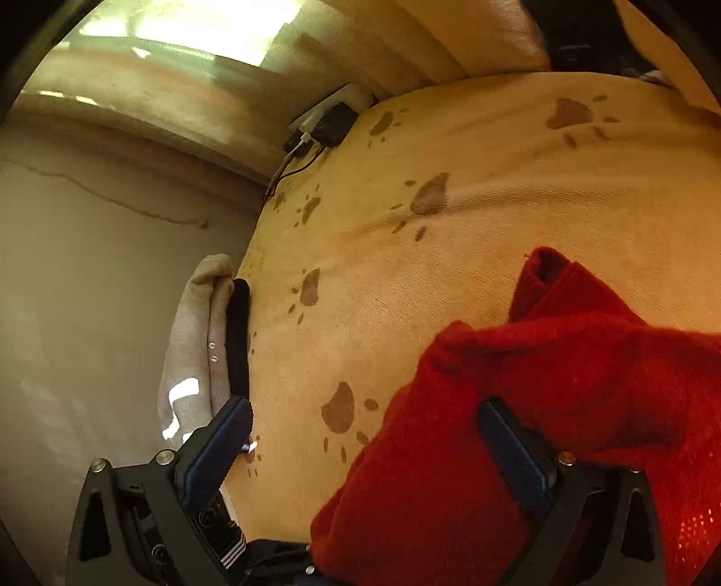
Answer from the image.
distance between point [348, 251] and point [235, 347] (mm):
200
more distant of point [522, 259] / point [468, 145]:
point [468, 145]
sensor-to-point [329, 211] distance (mm):
295
point [348, 251] z distance from camera (mm):
245
point [235, 347] depth estimate (mm):
330
deeper object, point [463, 415] vs point [504, 160]:
point [504, 160]
